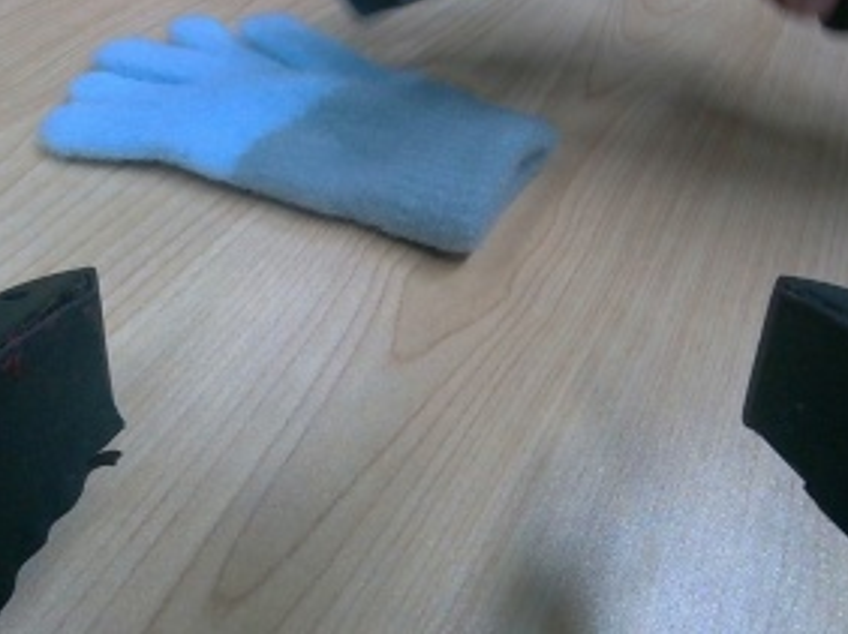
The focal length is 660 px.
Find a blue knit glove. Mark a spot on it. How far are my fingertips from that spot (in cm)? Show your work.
Where the fingertips would meet: at (422, 317), depth: about 11.4 cm
Blue knit glove: at (254, 106), depth: about 17.9 cm
Ahead = object depth - fingertip depth = 17.9 - 11.4 = 6.5 cm
Right of the fingertips: about -4.1 cm
Down from the fingertips: about -5.3 cm
Total distance = sqrt(ahead^2 + right^2 + down^2) = sqrt(6.5^2 + (-4.1)^2 + (-5.3)^2) = 9.3 cm
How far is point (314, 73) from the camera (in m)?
0.195
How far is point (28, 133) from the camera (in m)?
0.184
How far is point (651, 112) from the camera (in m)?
0.217
